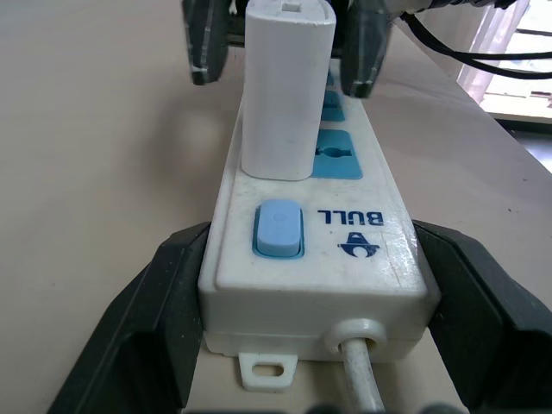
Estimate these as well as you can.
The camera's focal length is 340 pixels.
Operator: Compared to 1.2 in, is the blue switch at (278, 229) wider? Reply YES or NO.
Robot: NO.
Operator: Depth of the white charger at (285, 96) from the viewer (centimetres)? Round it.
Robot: The white charger at (285, 96) sits about 9 cm away.
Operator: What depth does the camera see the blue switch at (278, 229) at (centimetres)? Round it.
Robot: Close to 9 cm.
